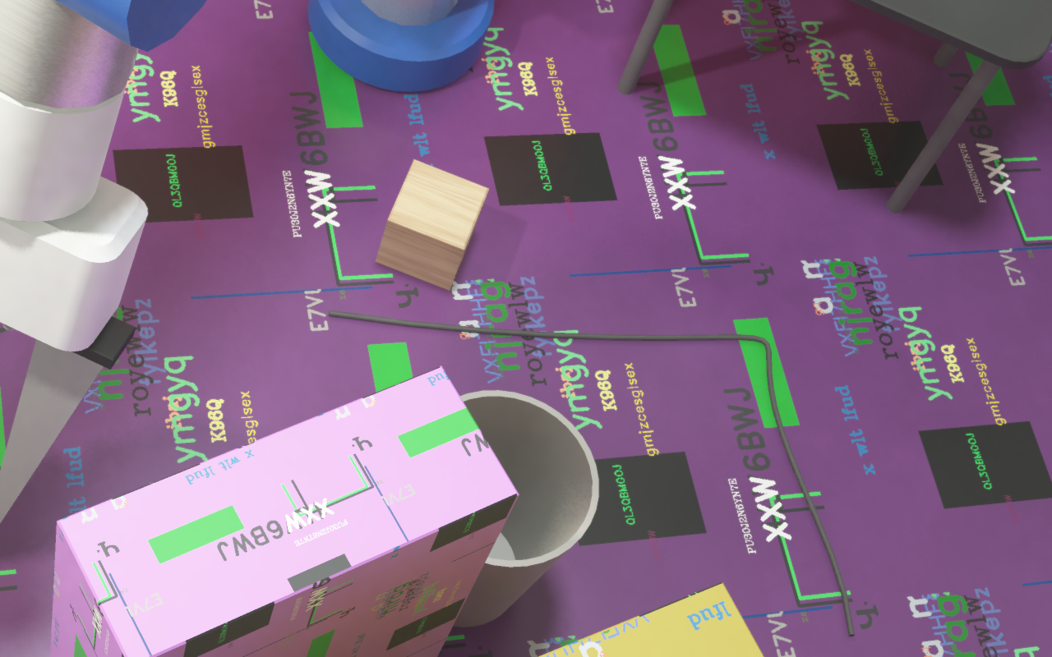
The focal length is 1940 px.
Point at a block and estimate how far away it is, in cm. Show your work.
Location: (431, 224)
Endpoints: (410, 275), (450, 174)
Size in pixels = √((450 − 410)² + (275 − 174)²) = 109 px
Physical size ≈ 5.7 cm
Depth = focal length × physical size ÷ size in pixels = 1940 × 5.7 ÷ 109 = 101.4 cm
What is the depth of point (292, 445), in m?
0.709
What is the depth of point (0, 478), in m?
0.788
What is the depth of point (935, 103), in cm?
115.9
